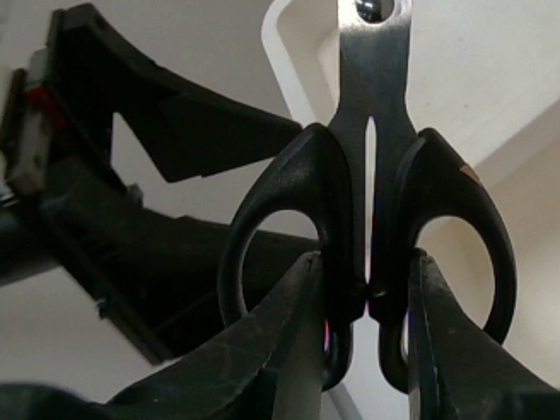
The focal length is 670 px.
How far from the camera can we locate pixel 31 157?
0.24 metres

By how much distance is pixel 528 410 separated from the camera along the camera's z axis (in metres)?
0.03

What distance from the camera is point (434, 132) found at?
0.13 metres

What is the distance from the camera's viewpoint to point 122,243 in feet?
0.82

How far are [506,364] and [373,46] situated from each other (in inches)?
2.63

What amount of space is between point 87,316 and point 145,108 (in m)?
0.45

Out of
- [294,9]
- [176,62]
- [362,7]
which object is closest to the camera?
[362,7]

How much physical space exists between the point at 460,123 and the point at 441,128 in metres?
0.01

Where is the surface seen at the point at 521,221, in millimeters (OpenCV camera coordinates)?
(138, 7, 369)

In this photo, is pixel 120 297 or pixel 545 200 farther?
pixel 545 200

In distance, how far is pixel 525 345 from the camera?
34.4 cm

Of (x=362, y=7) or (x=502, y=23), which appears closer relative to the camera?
(x=362, y=7)

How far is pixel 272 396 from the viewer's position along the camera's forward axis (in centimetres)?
7.7

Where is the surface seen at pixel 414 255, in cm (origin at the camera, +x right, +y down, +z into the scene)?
(2.8, 0.9, 13.7)

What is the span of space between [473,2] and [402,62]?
0.863 feet

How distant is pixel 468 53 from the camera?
1.138 feet

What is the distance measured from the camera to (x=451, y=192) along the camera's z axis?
0.429ft

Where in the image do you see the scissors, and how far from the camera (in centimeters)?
(376, 122), 12.9 centimeters
